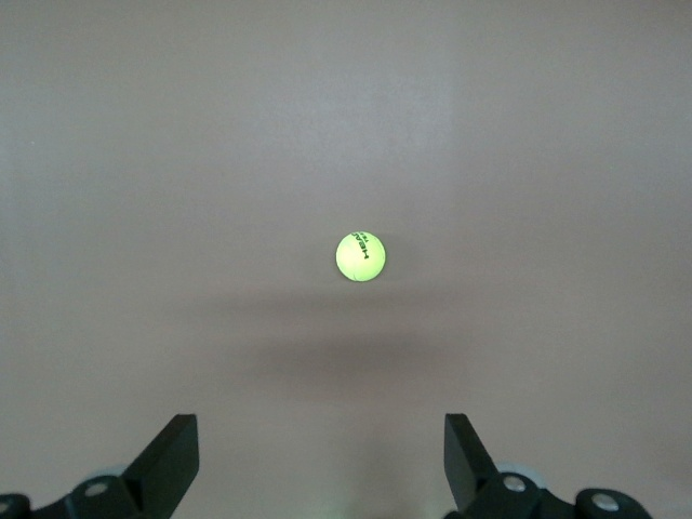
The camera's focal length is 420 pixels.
### What is the distance between the camera and pixel (322, 314)?
616 millimetres

### Distance, pixel (322, 314) to pixel (282, 48)?
371 millimetres

### Along the viewing direction, how far away is pixel (282, 48)?
558 millimetres

### How far off is pixel (616, 400) from pixel (545, 296)?
203 millimetres

### Distance between pixel (358, 374) and pixel (3, 375) please
540 millimetres

### Estimate how far from the lens pixel (545, 296) is.
610 millimetres

